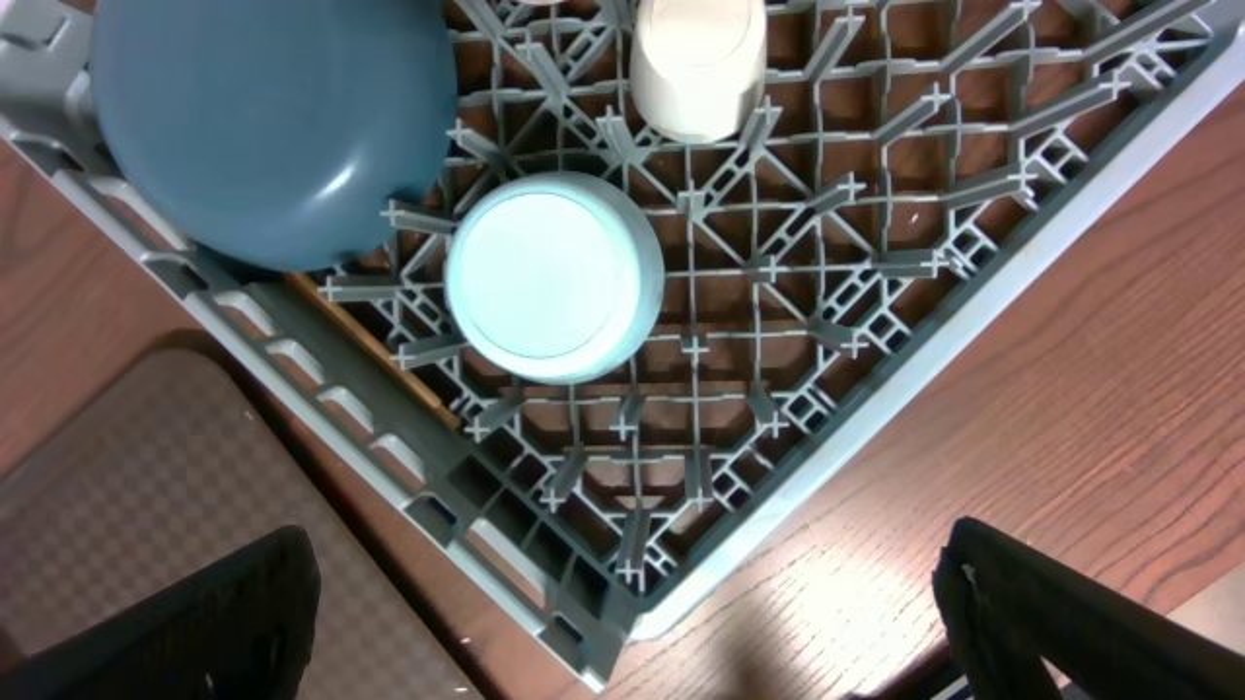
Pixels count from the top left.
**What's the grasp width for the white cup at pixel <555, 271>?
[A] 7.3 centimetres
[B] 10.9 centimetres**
B

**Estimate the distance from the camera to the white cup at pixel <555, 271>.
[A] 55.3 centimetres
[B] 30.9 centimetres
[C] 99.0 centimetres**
B

